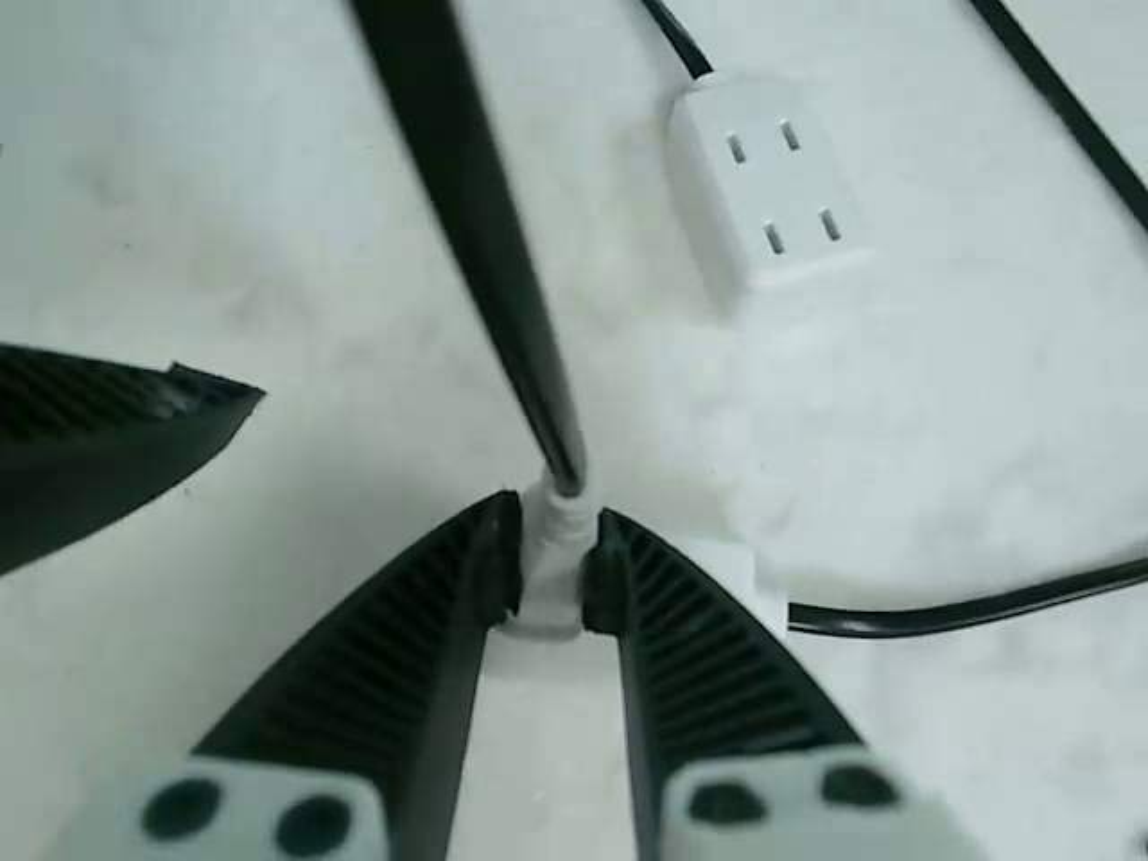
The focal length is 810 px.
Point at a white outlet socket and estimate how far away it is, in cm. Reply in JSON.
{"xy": [761, 180], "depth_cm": 16.5}
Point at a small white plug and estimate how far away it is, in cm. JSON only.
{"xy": [553, 582], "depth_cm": 12.4}
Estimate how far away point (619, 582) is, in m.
0.118
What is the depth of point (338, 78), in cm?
17.5
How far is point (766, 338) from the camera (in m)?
0.165
